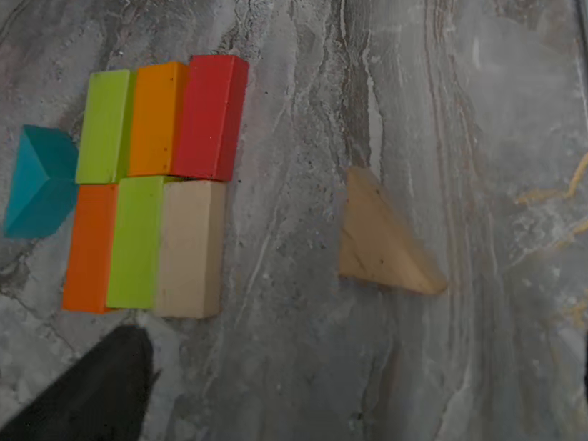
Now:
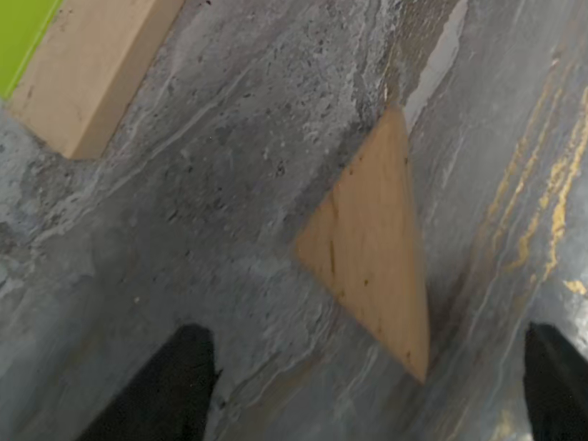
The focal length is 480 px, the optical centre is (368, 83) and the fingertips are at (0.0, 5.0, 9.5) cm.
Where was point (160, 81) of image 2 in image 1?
[233, 244]
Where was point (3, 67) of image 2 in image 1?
[142, 290]
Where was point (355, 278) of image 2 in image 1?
[375, 262]
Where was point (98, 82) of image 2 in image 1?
[199, 262]
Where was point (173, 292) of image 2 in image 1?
[298, 366]
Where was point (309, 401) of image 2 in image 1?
[406, 377]
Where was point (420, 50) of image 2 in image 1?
[362, 131]
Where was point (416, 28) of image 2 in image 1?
[354, 122]
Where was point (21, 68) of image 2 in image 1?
[153, 284]
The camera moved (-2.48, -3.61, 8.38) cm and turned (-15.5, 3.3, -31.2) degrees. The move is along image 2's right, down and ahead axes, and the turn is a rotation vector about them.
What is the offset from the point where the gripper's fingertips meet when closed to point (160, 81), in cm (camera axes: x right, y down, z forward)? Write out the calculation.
In image 1: (233, 244)
Lens distortion: small, but non-square pixels can throw off triangulation
Depth by eye ~ 15.4 cm
Right of the camera = (x - centre x) * depth / focal length = (160 - 368) * 15.4 / 480 = -6.7 cm
Down from the camera = (y - centre y) * depth / focal length = (81 - 83) * 15.4 / 480 = -0.1 cm
From the fingertips = (right, down, depth) - fingertips = (-6.7, -0.1, 15.4) - (0.0, 5.0, 9.5) = (-6.7, -5.1, 5.9) cm
Would closing now pinch that exact spot? no
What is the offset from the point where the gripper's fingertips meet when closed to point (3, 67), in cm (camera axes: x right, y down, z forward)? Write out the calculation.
In image 1: (142, 290)
Lens distortion: small, but non-square pixels can throw off triangulation
Depth by eye ~ 14.9 cm
Right of the camera = (x - centre x) * depth / focal length = (3 - 368) * 14.9 / 480 = -11.3 cm
Down from the camera = (y - centre y) * depth / focal length = (67 - 83) * 14.9 / 480 = -0.5 cm
From the fingertips = (right, down, depth) - fingertips = (-11.3, -0.5, 14.9) - (0.0, 5.0, 9.5) = (-11.3, -5.5, 5.4) cm
Would closing now pinch that exact spot? no
